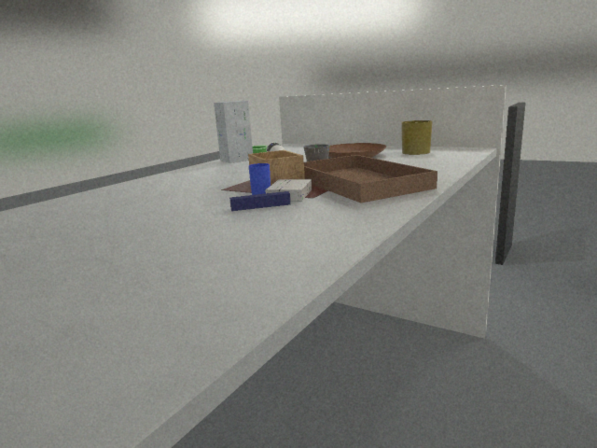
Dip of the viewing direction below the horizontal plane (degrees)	18°
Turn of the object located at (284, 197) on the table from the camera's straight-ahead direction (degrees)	79°
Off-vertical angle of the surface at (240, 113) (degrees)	0°
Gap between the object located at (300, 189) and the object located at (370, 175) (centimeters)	2.5 cm
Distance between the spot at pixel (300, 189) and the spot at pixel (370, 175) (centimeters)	25.3 cm
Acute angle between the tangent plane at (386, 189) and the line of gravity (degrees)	0°
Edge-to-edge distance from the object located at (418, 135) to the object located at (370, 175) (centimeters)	27.0 cm
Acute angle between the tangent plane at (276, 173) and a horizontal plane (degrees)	90°
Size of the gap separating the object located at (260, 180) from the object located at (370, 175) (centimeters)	11.0 cm
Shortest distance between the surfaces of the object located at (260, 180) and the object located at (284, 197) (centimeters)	7.1 cm
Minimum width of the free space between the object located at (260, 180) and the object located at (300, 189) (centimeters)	0.8 cm
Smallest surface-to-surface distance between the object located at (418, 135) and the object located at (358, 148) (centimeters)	5.1 cm
